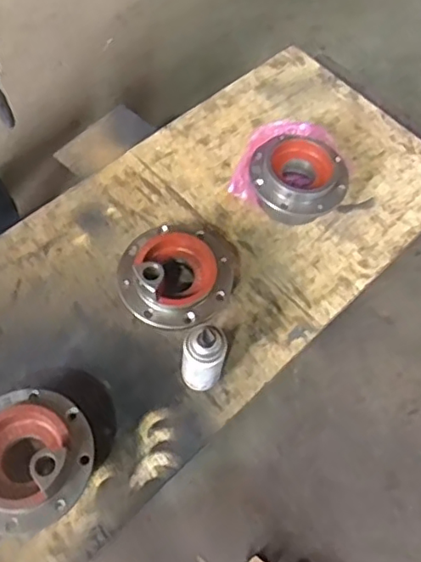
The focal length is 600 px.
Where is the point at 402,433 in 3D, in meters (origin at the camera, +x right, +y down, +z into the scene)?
(0.447, 0.352, 1.426)

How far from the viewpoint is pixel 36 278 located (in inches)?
40.18

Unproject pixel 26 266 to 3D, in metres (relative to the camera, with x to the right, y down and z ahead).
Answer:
(-0.316, -0.025, 1.030)

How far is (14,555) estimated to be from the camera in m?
0.842

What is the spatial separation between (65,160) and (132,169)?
0.144 m

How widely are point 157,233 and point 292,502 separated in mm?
735

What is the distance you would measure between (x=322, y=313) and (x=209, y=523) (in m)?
0.586

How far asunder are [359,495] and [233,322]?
0.630 meters

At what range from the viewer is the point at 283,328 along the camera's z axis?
1.011 meters

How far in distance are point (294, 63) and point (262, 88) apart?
0.123m

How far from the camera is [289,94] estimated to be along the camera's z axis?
1256mm

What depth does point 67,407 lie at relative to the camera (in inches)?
33.39

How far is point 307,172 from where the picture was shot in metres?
1.093

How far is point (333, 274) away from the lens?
106.1cm

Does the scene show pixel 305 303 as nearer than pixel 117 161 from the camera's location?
Yes

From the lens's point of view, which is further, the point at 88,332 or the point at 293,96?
the point at 293,96

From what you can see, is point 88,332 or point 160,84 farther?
point 160,84

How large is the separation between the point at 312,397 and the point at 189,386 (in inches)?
22.32

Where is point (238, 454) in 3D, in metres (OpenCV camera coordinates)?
(0.062, 0.386, 1.377)

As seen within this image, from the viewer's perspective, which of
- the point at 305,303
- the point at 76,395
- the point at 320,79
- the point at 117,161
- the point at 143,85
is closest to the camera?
the point at 76,395

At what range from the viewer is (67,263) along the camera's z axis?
103.9 cm

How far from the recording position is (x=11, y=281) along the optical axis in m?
1.017

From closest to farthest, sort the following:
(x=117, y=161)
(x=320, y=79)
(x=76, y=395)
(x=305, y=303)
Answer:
(x=76, y=395)
(x=305, y=303)
(x=117, y=161)
(x=320, y=79)
